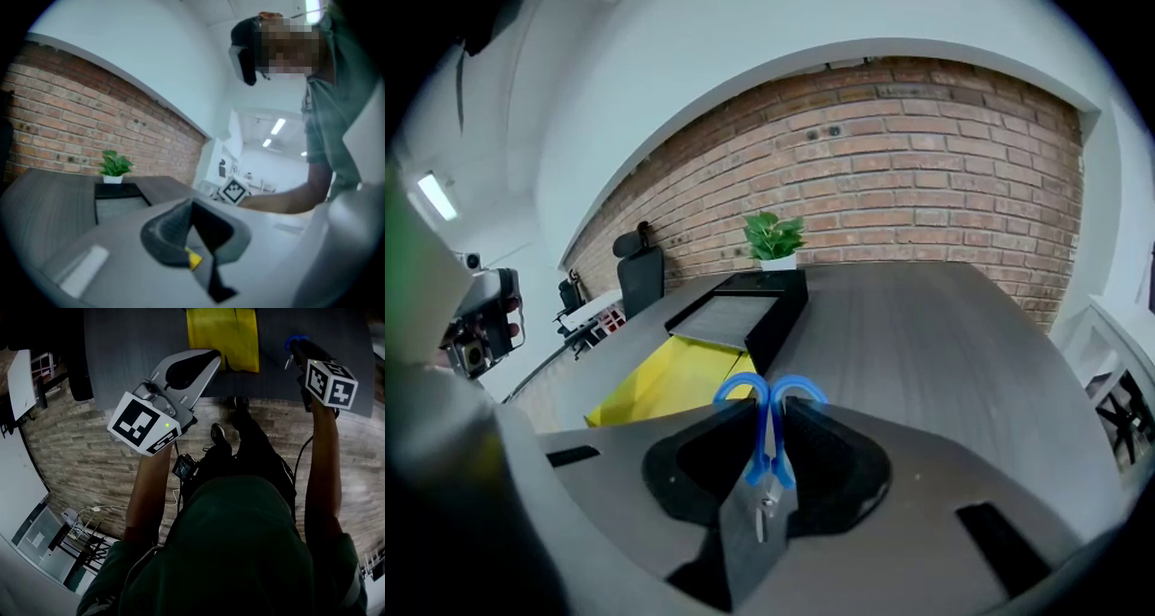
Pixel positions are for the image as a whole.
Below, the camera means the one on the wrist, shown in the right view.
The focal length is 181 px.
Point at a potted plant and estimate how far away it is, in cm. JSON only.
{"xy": [774, 240], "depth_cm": 42.8}
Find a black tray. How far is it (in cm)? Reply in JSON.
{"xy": [742, 317], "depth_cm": 30.8}
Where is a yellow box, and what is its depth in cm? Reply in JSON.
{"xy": [663, 383], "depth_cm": 27.0}
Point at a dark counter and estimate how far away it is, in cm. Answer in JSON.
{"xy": [937, 324], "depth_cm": 25.5}
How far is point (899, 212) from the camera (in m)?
0.444
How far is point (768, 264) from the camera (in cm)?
46.3
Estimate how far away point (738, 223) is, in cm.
66.5
